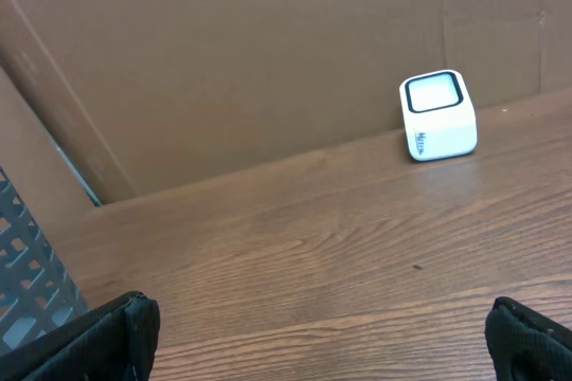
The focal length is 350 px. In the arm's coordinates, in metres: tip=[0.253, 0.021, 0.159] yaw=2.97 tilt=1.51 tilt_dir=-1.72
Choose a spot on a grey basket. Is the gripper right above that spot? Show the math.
Grey basket: pixel (31, 300)
Going straight down, the gripper lands: below the picture
Error right in the picture ≈ -0.247 m
Error up in the picture ≈ 0.118 m
Picture right, in the arm's axes = (cos(yaw), sin(yaw)) = (cos(2.97), sin(2.97)) = (-0.985, 0.171)
Picture up, in the arm's axes = (-sin(yaw), cos(yaw)) = (-0.171, -0.985)
Move = error right × picture right + error up × picture up = -0.247 × (-0.985, 0.171) + 0.118 × (-0.171, -0.985) = (0.223, -0.158) m
Target = tip + move = (0.253, 0.021) + (0.223, -0.158) = (0.476, -0.137) m
Length of the move = √(0.223² + (-0.158)²) = 0.273 m
Lined up (within 0.02 m)? 0.273 ≥ 0.02, so no
